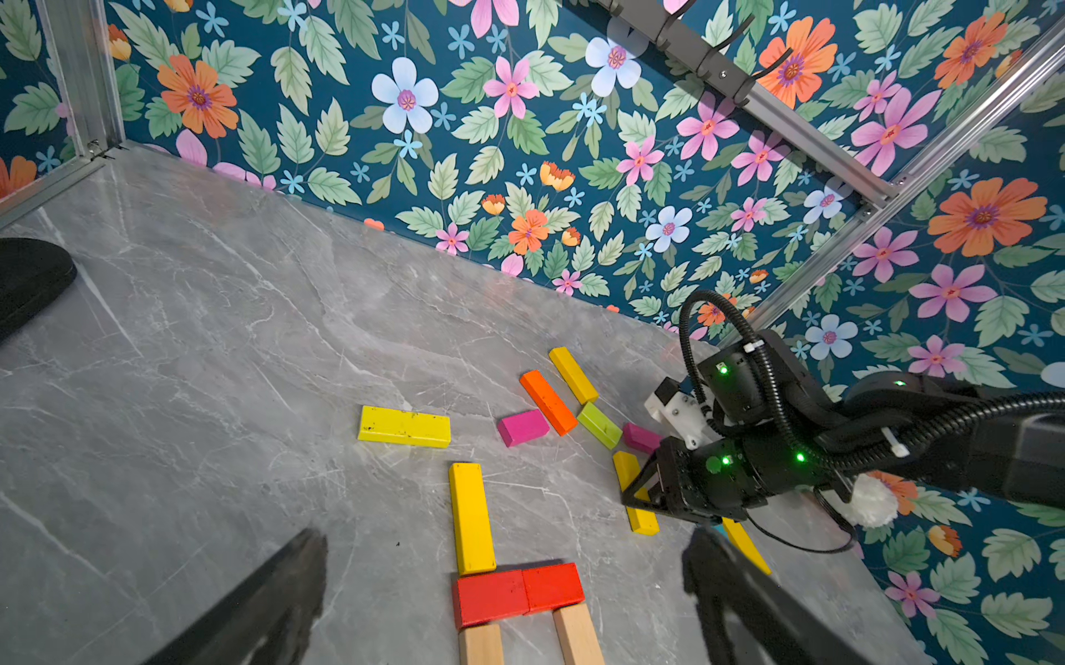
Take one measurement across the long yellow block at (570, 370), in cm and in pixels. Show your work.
True size: about 9.0 cm
Opposite edges: (555, 348), (591, 401)
Size in pixels = sqrt((591 - 555)^2 + (401 - 348)^2) = 64 px
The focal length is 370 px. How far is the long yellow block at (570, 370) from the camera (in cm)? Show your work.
Depth = focal length * true size / size in pixels = 370 * 9.0 / 64 = 52.0 cm
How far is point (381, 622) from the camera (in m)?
0.270
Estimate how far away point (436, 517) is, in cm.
33.7
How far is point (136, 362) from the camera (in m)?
0.312
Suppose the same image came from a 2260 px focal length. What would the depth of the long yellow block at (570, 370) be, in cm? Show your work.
Depth = focal length * true size / size in pixels = 2260 * 9.0 / 64 = 317.8 cm
